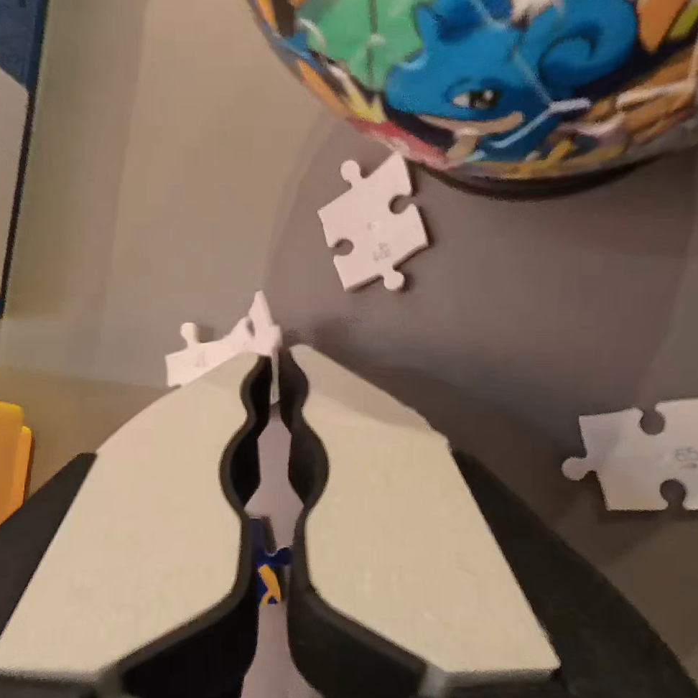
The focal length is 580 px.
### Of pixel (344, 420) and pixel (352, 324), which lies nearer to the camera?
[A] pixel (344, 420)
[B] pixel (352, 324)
A

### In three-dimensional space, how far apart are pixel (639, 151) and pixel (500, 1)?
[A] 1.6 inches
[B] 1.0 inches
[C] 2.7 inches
A

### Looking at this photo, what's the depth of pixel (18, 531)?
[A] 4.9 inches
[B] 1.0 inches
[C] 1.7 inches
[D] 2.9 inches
D

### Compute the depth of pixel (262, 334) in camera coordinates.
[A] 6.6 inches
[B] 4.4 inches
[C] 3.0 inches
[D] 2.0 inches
A

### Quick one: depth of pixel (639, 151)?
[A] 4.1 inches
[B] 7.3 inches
A

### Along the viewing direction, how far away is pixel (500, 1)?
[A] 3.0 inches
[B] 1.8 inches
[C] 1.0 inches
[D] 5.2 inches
A

